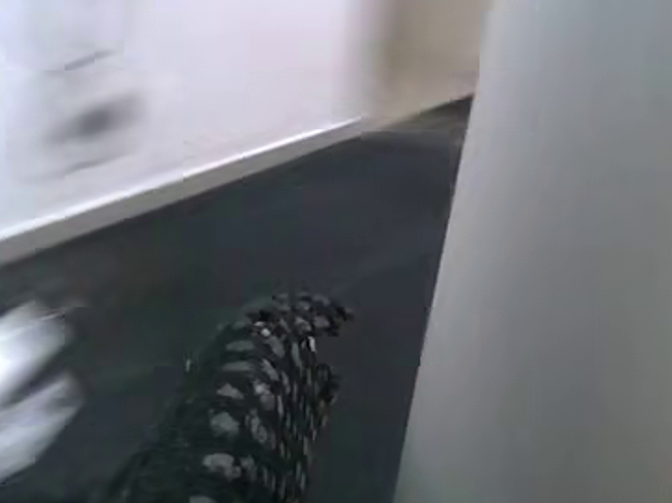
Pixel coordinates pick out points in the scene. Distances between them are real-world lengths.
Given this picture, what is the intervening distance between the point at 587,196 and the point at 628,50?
1.2 cm

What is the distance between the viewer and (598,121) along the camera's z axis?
5.6 centimetres

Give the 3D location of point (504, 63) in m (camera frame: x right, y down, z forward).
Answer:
(0.014, -0.016, 0.061)

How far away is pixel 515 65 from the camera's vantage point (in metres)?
0.06

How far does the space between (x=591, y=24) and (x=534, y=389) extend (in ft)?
0.10

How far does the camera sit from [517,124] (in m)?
0.06

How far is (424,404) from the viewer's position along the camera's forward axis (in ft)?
0.25

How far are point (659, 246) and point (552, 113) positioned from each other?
1.3 cm

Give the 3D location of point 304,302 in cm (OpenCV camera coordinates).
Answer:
(-0.4, 0.6, 9.5)

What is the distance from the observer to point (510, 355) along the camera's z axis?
0.207 ft

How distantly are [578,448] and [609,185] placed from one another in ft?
0.07

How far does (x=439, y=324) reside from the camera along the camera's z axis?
0.238 ft

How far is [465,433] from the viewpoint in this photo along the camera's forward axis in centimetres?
6.8

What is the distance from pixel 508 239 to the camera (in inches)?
2.44

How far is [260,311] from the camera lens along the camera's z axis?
0.09 m

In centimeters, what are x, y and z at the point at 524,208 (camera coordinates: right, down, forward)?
(1.6, -0.4, 6.0)
